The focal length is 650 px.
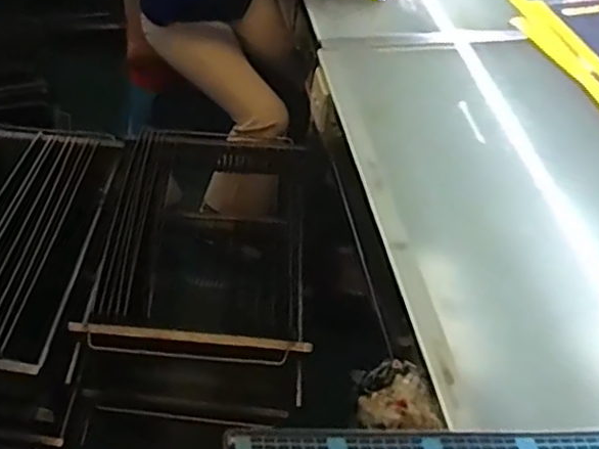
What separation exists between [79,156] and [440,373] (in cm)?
91.4

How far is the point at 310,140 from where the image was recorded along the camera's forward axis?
1.467 meters

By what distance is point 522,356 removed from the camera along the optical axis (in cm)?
91.4

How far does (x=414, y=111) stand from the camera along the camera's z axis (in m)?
1.094

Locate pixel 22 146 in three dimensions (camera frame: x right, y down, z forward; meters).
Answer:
(-0.606, -0.171, 1.359)

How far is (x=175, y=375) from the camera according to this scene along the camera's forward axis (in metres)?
1.315

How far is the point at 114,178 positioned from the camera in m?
1.385

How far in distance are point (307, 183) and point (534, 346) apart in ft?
2.233

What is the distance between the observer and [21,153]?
4.372 feet

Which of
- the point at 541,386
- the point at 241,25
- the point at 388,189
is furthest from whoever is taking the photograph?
the point at 241,25

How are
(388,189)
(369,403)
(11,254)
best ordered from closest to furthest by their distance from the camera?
(369,403) < (388,189) < (11,254)

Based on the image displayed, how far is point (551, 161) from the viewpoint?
1.240m

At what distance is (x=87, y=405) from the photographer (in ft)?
4.241

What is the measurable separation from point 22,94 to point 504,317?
148.9 centimetres

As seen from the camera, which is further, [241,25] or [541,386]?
[241,25]

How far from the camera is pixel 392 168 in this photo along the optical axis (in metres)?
1.050

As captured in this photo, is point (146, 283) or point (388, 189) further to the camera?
point (146, 283)

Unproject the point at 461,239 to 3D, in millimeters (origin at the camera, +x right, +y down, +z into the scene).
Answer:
(229, 22, 987)

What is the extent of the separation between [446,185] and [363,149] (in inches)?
5.51

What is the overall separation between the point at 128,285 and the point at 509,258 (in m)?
0.636

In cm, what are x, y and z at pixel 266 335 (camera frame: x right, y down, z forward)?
(-5.9, 19.1, 112.0)

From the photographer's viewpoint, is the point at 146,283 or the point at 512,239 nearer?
the point at 512,239

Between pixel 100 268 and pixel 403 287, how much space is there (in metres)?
0.611
